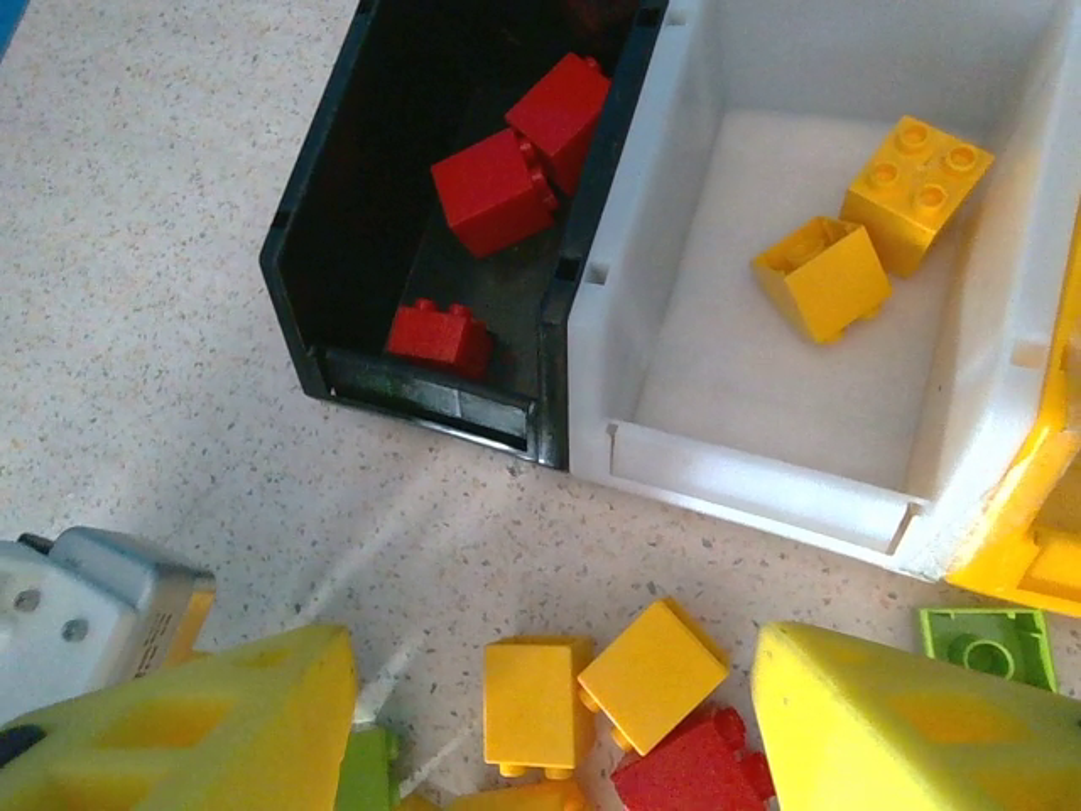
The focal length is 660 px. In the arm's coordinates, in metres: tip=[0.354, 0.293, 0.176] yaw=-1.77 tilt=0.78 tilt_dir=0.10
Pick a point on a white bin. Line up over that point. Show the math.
White bin: at (760, 482)
Going straight down, the gripper lands at: (665, 625)
Offset right in the picture ≈ 0.033 m
Offset up in the picture ≈ 0.043 m
Picture right, in the arm's axes = (cos(yaw), sin(yaw)) = (cos(-1.77), sin(-1.77)) = (-0.198, -0.980)
Picture up, in the arm's axes = (-sin(yaw), cos(yaw)) = (0.980, -0.198)
Move = offset right × picture right + offset up × picture up = 0.033 × (-0.198, -0.980) + 0.043 × (0.980, -0.198) = (0.036, -0.041) m
Goal = tip + move = (0.354, 0.293) + (0.036, -0.041) = (0.390, 0.252) m
Length of the move = √(0.036² + (-0.041)²) = 0.055 m
Already lined up (within 0.02 m)? 0.055 ≥ 0.02, so no
